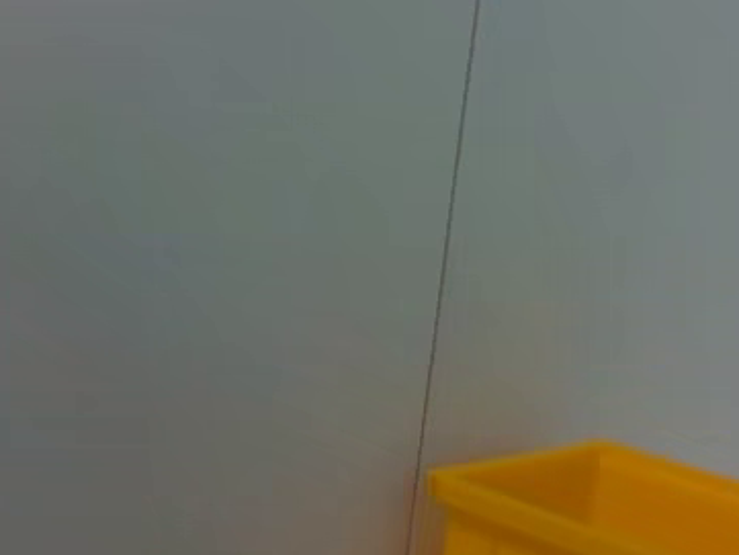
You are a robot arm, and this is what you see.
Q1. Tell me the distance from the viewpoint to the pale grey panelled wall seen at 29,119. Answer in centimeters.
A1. I'd say 38.5 cm.

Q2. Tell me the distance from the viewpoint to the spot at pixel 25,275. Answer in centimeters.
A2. I'd say 39.3 cm.

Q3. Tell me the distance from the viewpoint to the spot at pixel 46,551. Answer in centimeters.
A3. I'd say 41.7 cm.

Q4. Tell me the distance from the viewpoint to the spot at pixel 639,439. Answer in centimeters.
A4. I'd say 71.2 cm.

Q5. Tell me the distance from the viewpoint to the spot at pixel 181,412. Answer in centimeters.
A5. I'd say 44.8 cm.

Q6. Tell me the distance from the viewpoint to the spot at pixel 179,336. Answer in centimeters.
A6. I'd say 44.3 cm.

